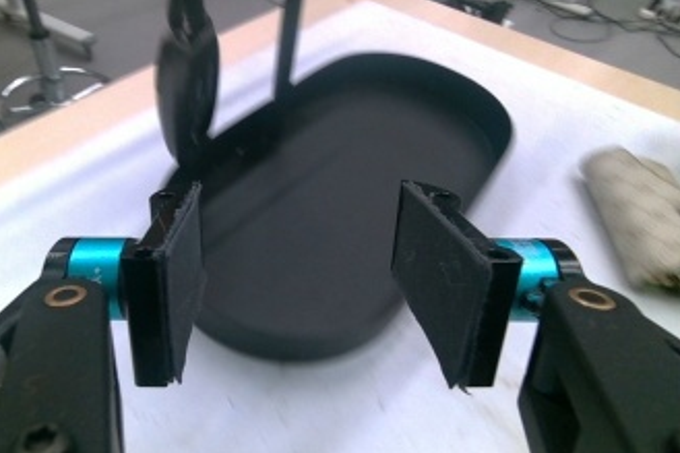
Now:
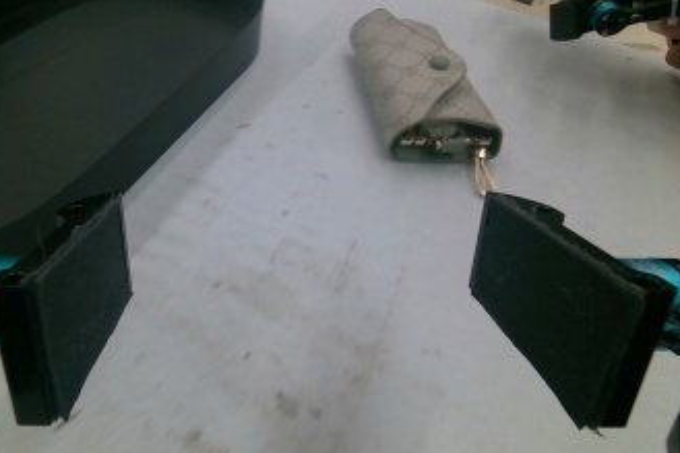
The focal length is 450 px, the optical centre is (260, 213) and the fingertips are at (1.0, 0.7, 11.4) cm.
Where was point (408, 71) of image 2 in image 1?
[657, 216]
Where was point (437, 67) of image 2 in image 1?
out of view
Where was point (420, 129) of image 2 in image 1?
[672, 273]
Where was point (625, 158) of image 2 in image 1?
out of view
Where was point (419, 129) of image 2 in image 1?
[672, 273]
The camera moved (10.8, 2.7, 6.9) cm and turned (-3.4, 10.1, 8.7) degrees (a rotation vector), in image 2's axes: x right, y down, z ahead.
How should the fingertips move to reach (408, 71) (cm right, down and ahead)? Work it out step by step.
In image 1: (657, 216)
Lens distortion: small
Corrected for the turn = (657, 216) rotated by (3.4, -10.1, -8.7) degrees = (530, 143)
Disparity in x = 530 - 408 = 122 px
Pixels from centre = 530 - 260 = 270 px
Depth = (focal length × move right - pixels from centre × move ahead) / disparity = (450 × 10.8 - 270 × 6.9) / 122 = (4860 - 1863) / 122 = 2997 / 122 = 24.6 cm
Right of the camera = (x - centre x) × depth / focal length = (408 - 260) × 24.6 / 450 = 8.1 cm
Down from the camera = (y - centre y) × depth / focal length = (71 - 213) × 24.6 / 450 = -7.8 cm
From the fingertips = (right, down, depth) - fingertips = (8.1, -7.8, 24.6) - (1.0, 0.7, 11.4) = (7.1, -8.5, 13.2) cm
Between the fingers? no
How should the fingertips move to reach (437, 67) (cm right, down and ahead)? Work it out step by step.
In image 1: out of view, so can't triangulate
Depth ≈ 24.0 cm
Right of the camera = (x - centre x) × depth / focal length = (437 - 260) × 24.0 / 450 = 9.4 cm
Down from the camera = (y - centre y) × depth / focal length = (67 - 213) × 24.0 / 450 = -7.8 cm
From the fingertips = (right, down, depth) - fingertips = (9.4, -7.8, 24.0) - (1.0, 0.7, 11.4) = (8.4, -8.5, 12.6) cm
Between the fingers? no
